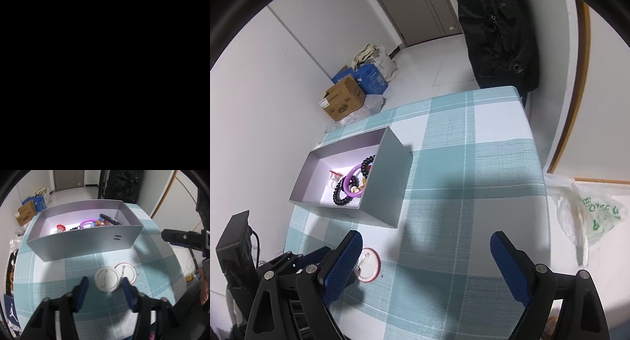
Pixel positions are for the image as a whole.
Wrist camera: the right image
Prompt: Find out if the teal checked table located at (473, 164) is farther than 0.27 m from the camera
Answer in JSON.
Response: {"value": false}

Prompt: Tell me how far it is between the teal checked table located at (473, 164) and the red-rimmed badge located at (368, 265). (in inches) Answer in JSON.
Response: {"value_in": 6.5}

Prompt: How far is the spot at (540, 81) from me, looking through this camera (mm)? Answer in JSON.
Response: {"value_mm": 296}

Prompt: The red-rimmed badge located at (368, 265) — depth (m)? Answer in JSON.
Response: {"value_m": 0.166}

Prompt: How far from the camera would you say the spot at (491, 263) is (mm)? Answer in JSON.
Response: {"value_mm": 123}

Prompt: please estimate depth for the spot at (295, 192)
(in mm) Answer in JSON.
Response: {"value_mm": 226}

